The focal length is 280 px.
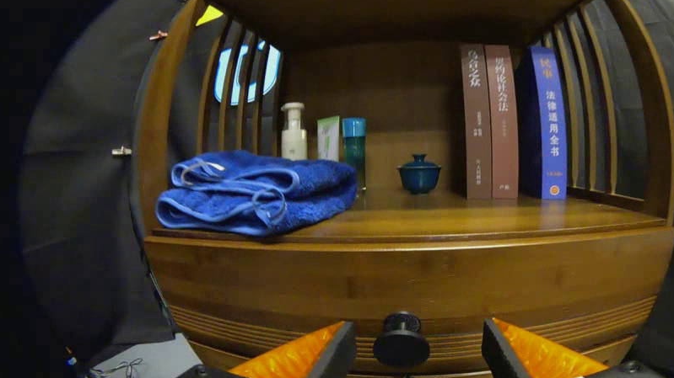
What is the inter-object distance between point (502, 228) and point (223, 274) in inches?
9.04

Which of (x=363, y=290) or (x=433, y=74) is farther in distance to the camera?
(x=433, y=74)

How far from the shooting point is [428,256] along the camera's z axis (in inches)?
6.73

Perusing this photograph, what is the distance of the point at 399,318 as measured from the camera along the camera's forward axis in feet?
0.54

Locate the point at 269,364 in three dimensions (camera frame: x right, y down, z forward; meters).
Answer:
(-0.036, 0.081, 0.093)

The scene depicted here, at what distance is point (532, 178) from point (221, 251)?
39.7 cm

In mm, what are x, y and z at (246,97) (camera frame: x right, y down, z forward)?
(-165, -179, 436)

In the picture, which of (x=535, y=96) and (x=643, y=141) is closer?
(x=535, y=96)

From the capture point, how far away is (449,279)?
16.9 centimetres

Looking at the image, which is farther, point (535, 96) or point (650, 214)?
point (535, 96)

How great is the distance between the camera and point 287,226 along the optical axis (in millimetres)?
207

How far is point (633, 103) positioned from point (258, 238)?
948mm

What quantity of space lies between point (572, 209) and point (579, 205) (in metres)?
0.03

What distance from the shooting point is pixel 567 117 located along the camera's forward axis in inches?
11.78

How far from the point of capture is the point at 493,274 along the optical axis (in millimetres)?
161

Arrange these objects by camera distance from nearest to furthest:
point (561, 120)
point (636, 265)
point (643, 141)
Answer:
point (636, 265), point (561, 120), point (643, 141)

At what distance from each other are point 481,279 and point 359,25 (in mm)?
517

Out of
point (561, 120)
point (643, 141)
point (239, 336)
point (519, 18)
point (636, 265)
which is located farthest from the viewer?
point (643, 141)

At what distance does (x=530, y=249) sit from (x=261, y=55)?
54.9 centimetres

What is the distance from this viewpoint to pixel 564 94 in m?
0.30

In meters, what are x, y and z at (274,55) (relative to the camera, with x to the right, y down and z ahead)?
(-0.159, -0.330, 0.528)

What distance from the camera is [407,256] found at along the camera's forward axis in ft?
0.57

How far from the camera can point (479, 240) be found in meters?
0.17
